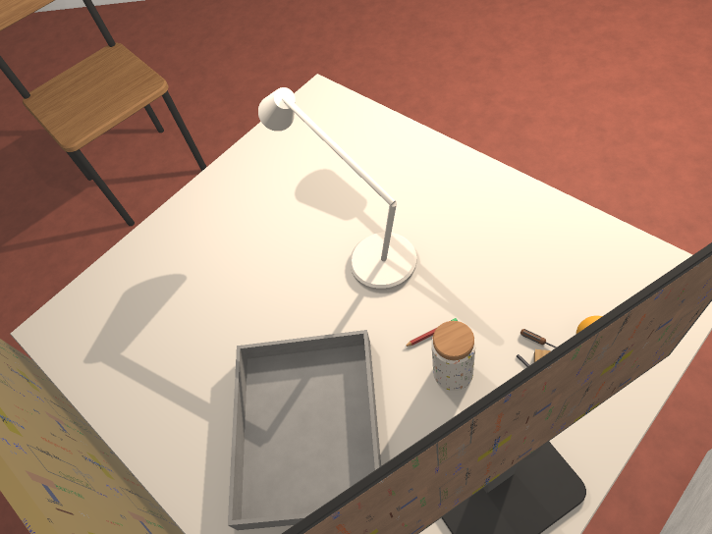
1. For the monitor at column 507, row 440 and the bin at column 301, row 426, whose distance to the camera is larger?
bin
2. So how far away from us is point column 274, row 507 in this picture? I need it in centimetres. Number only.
95.9
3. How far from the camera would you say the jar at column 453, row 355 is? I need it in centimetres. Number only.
91.2
